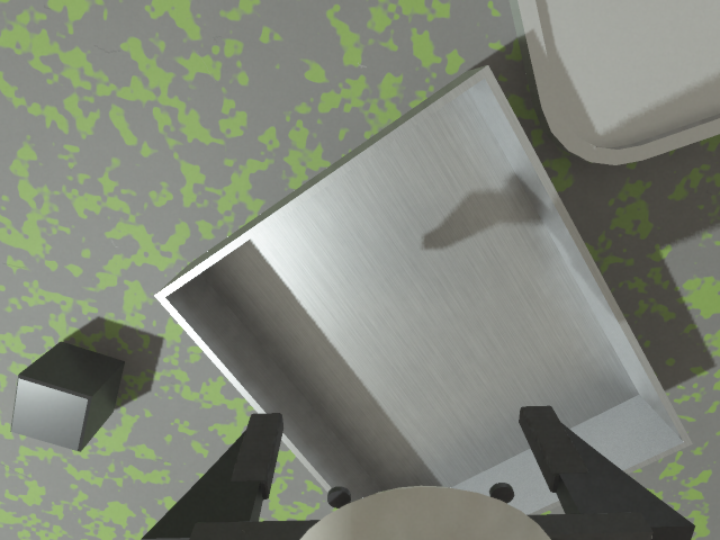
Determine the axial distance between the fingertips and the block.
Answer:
5.3 cm.
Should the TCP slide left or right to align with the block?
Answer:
Left.
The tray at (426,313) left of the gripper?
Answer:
Nope.
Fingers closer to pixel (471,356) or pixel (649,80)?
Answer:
Pixel (471,356).
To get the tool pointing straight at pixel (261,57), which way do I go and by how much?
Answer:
5.4 cm left and 11.0 cm up.
